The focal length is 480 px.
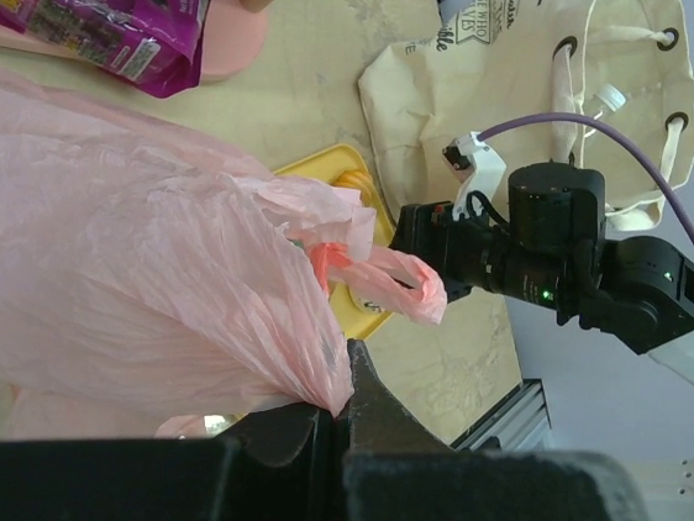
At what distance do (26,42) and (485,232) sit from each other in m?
0.390

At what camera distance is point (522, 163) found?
48.7cm

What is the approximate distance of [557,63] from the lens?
45.8 cm

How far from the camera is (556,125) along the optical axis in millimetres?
446

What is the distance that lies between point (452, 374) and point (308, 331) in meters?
0.643

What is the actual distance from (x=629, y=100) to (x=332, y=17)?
42.3 centimetres

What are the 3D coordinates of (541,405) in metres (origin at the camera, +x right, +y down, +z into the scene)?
(0.366, 0.273, 0.882)

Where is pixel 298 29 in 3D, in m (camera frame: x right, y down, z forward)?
(-0.059, -0.282, 0.590)

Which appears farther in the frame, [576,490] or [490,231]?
[490,231]

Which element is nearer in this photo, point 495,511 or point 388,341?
point 495,511

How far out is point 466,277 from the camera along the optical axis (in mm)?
446

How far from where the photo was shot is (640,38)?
61.5 centimetres

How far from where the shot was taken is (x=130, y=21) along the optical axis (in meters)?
0.339

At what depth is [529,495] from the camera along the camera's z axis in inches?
1.22

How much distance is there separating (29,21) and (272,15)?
0.938 ft

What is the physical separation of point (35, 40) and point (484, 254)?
0.390m

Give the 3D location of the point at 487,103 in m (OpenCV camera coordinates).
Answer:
(0.169, -0.189, 0.572)

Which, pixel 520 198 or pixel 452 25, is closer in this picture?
pixel 520 198

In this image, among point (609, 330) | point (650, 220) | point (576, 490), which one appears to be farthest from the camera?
point (650, 220)

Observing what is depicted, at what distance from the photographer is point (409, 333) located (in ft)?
2.139

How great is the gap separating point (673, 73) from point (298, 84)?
1.583 feet

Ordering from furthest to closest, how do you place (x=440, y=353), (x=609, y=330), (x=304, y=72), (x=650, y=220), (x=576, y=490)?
(x=440, y=353), (x=304, y=72), (x=650, y=220), (x=609, y=330), (x=576, y=490)

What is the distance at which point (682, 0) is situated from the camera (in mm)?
641
